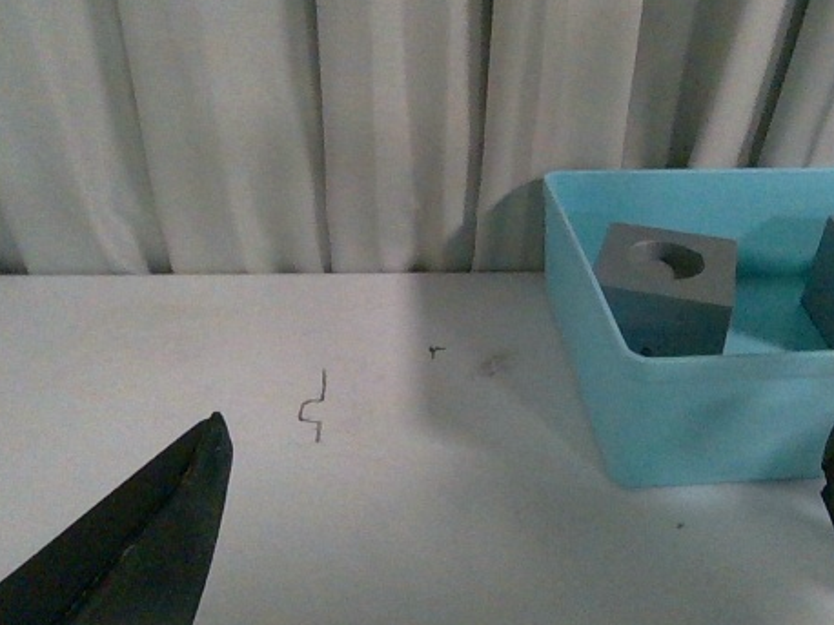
* **the blue box at column 747, row 412 side relative to gripper (left/right):** right
* **the blue box at column 747, row 412 forward offset from fingertips along the gripper's pointing direction (inches):** 8.8
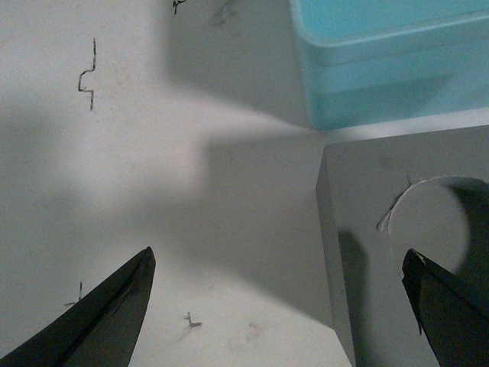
* **the blue box at column 383, row 60 side relative to gripper (left/right):** right
* **the blue box at column 383, row 60 forward offset from fingertips along the gripper's pointing direction (inches):** 2.6
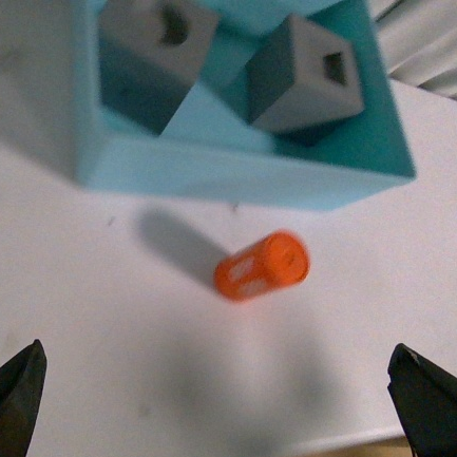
* **the orange cylinder at column 274, row 263 side relative to gripper (left/right):** right
* **the orange cylinder at column 274, row 263 forward offset from fingertips along the gripper's pointing direction (inches):** 8.2
